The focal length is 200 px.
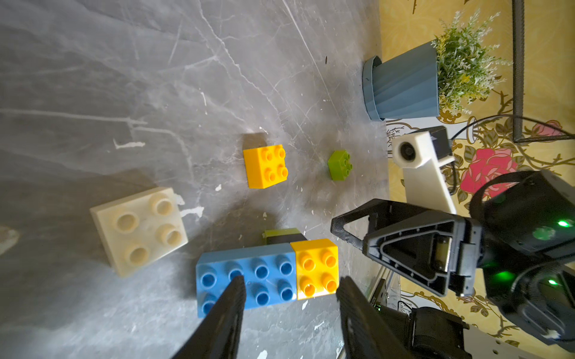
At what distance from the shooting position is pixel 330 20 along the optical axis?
1.017 feet

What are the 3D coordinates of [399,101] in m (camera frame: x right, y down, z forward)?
(0.222, -0.137, 0.401)

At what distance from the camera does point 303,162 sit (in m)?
0.24

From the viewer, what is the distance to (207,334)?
0.203 ft

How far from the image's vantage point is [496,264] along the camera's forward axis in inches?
7.80

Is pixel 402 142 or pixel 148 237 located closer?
pixel 148 237

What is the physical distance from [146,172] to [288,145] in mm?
136

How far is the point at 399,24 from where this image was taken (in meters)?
0.58

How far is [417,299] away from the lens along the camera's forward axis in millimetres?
666

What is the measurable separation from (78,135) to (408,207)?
257mm

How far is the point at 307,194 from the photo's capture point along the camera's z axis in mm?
248

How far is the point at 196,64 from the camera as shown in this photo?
140mm

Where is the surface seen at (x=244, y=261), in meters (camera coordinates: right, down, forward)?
(-0.028, 0.051, 0.126)

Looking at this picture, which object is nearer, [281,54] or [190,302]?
[190,302]

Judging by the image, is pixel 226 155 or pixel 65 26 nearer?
pixel 65 26

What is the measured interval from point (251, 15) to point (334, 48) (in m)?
0.18

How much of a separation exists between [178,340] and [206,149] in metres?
0.12

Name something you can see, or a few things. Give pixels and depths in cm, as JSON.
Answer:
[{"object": "white brick", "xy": [140, 229], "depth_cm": 9.6}]
